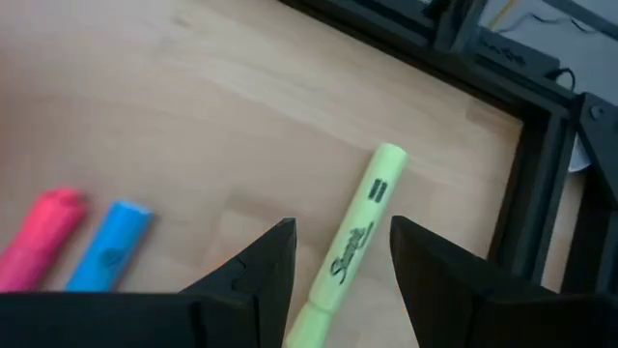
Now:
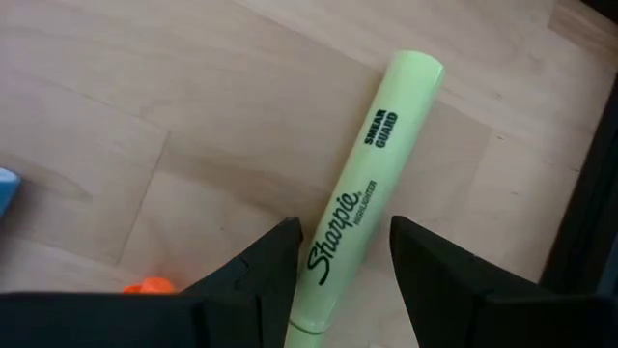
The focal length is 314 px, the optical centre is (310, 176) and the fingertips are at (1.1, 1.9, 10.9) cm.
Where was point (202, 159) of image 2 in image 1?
[254, 203]
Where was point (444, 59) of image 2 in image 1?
[405, 143]
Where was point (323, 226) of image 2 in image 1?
[339, 247]
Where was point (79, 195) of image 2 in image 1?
[181, 222]
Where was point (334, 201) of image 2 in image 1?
[345, 232]
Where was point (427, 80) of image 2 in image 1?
[398, 161]
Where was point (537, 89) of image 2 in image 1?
[464, 157]
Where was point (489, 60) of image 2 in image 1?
[432, 140]
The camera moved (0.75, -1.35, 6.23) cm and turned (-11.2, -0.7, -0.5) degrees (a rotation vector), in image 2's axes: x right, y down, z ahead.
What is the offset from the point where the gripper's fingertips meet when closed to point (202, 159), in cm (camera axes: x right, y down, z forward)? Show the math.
Same point in image 1: (254, 203)
Lens distortion: small
Without the rotation = (254, 203) rotated by (11.2, 0.7, 0.5) degrees = (258, 141)
Disparity in x = 258 − 202 = 56 px
Pixels from centre = 258 − 310 = -52 px
Depth = (focal length × move right − pixels from centre × move ahead) / disparity = (314 × 0.75 − (-52) × 6.23) / 56 = (235.5 − (-323.96)) / 56 = 559.46 / 56 = 10.0 cm
Right of the camera = (x − centre x) × depth / focal length = (202 − 310) × 10.0 / 314 = -3.4 cm
Down from the camera = (y − centre y) × depth / focal length = (159 − 176) × 10.0 / 314 = -0.5 cm
Offset = (right, down, depth) − fingertips = (-3.4, -0.5, 10.0) − (1.1, 1.9, 10.9) = (-4.5, -2.4, -0.9) cm
Would closing now pinch that exact spot? no
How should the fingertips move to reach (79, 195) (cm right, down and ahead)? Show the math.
Same point in image 1: (181, 222)
Lens distortion: small
Without the rotation = (181, 222) rotated by (11.2, 0.7, 0.5) degrees = (186, 159)
Disparity in x = 186 − 79 = 107 px
Pixels from centre = 186 − 310 = -124 px
Depth = (focal length × move right − pixels from centre × move ahead) / disparity = (314 × 0.75 − (-124) × 6.23) / 107 = (235.5 − (-772.52)) / 107 = 1008.02 / 107 = 9.4 cm
Right of the camera = (x − centre x) × depth / focal length = (79 − 310) × 9.4 / 314 = -6.9 cm
Down from the camera = (y − centre y) × depth / focal length = (195 − 176) × 9.4 / 314 = 0.6 cm
Offset = (right, down, depth) − fingertips = (-6.9, 0.6, 9.4) − (1.1, 1.9, 10.9) = (-8.0, -1.3, -1.5) cm
Would closing now pinch that exact spot? no
